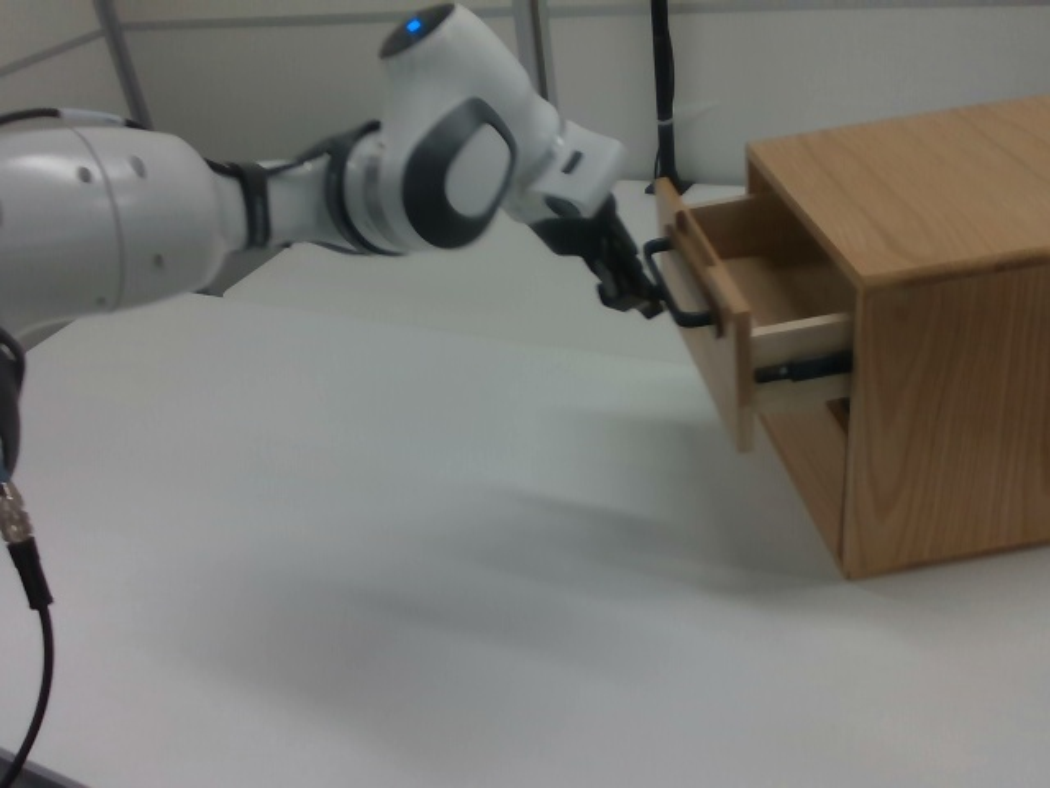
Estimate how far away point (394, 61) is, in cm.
73.1
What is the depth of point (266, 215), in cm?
75.0
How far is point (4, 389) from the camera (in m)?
0.509
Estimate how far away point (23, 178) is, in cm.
53.0
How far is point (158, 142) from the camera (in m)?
0.586
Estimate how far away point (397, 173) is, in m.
0.716
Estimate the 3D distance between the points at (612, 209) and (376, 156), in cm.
22.6
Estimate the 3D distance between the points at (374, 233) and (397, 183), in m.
0.062
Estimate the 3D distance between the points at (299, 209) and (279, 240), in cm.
2.9
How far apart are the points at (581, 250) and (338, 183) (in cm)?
22.0
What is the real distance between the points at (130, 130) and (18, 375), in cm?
16.1
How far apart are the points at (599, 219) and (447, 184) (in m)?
0.183
